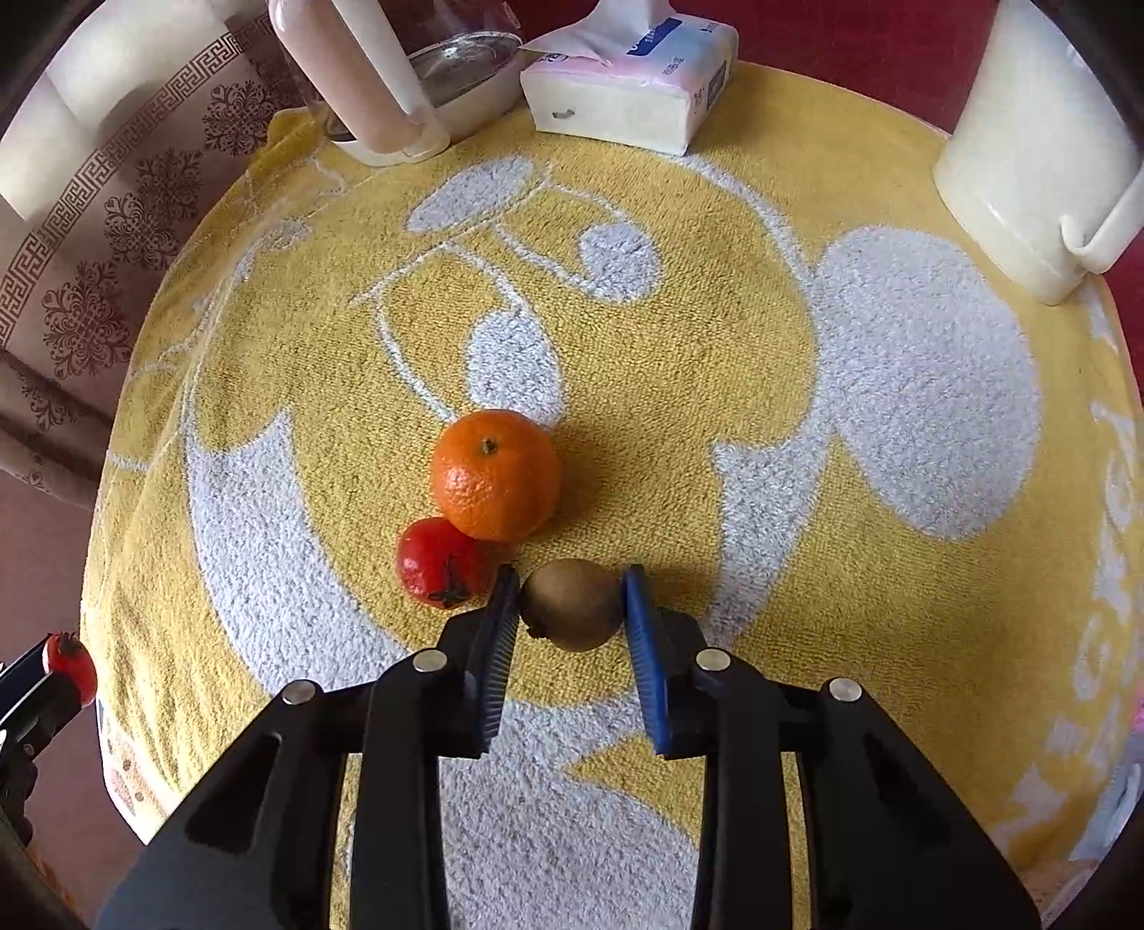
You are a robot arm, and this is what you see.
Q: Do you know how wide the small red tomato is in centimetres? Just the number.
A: 3.0
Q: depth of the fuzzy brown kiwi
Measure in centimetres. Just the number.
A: 11.3
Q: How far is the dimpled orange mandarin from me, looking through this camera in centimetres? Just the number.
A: 12.0
